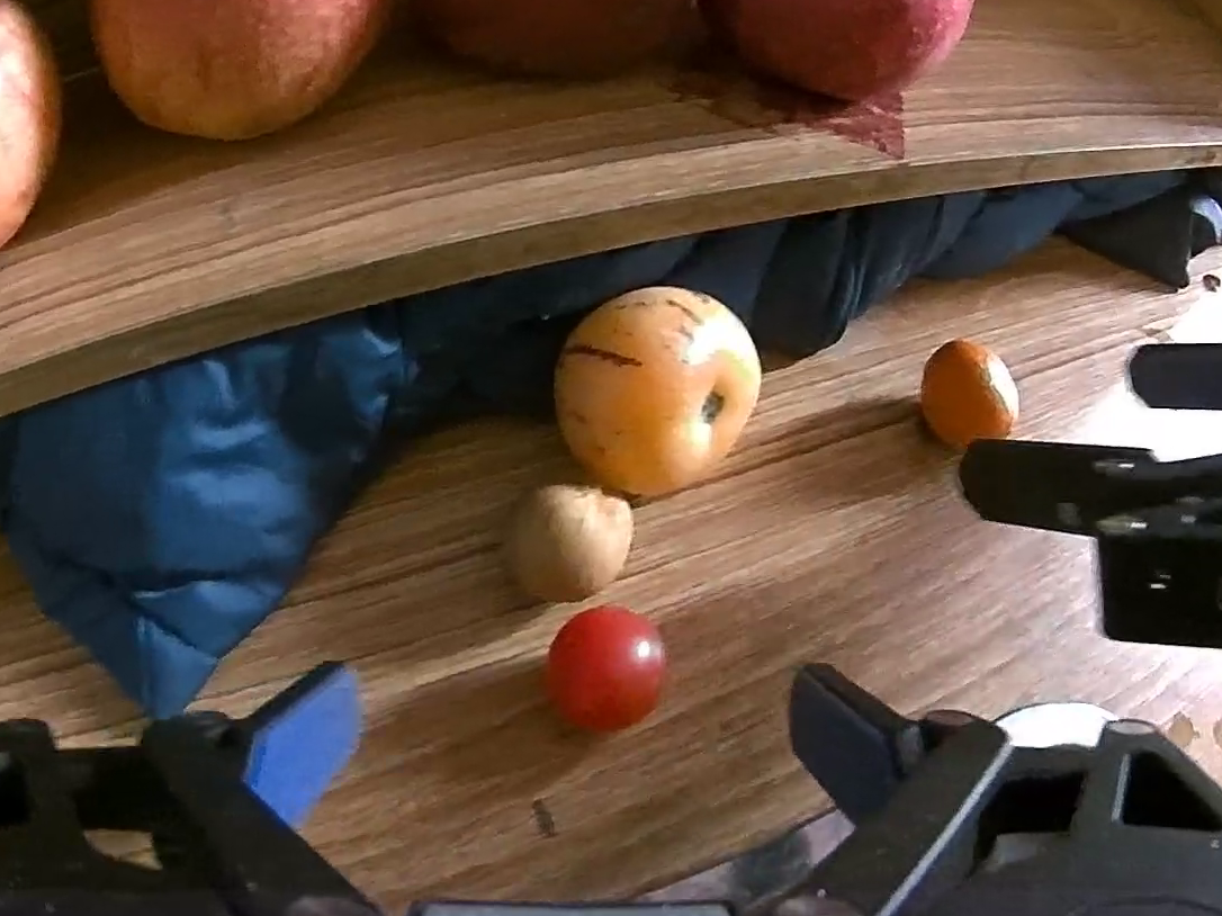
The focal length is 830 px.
Prompt: Not the pixel distance, the real one: how far is the wooden table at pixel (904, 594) from the cherry tomato at pixel (605, 667), in centimeters?
Response: 8.0cm

Prompt: Does a 6cm opening suffice to grasp the cherry tomato across its width? Answer yes or no.
Response: yes

Prompt: The cherry tomato — depth, in centimeters?
Response: 15.5cm

